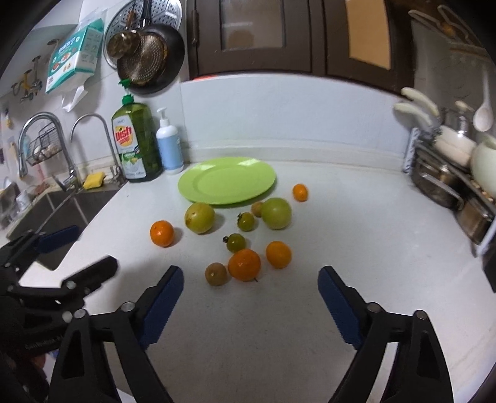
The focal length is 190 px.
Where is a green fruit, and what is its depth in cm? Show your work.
Position in the image: (275, 213)
Opposite edges: (259, 213), (291, 213)
Size in the image = 291 - 259 = 32 px
True size ≈ 4.9 cm
Distance from the camera = focal length × true size / size in the image = 190 × 4.9 / 32 = 29.1 cm
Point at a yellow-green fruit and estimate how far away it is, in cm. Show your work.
Position in the image: (200, 217)
Opposite edges: (198, 234), (201, 203)
Size in the image = √((201 - 198)² + (234 - 203)²) = 31 px
True size ≈ 4.8 cm
Distance from the camera = focal length × true size / size in the image = 190 × 4.8 / 31 = 29.4 cm
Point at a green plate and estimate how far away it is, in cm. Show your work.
Position in the image: (226, 179)
Opposite edges: (177, 187), (276, 177)
Size in the image = √((276 - 177)² + (187 - 177)²) = 100 px
True size ≈ 21.8 cm
Distance from the camera = focal length × true size / size in the image = 190 × 21.8 / 100 = 41.4 cm
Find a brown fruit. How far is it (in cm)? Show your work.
Position in the image: (216, 274)
Opposite edges: (212, 263), (220, 286)
Size in the image = √((220 - 212)² + (286 - 263)²) = 24 px
True size ≈ 3.0 cm
Distance from the camera = focal length × true size / size in the image = 190 × 3.0 / 24 = 23.8 cm
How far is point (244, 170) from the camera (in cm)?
47.1
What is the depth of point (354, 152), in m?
0.49
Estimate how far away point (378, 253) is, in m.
0.25
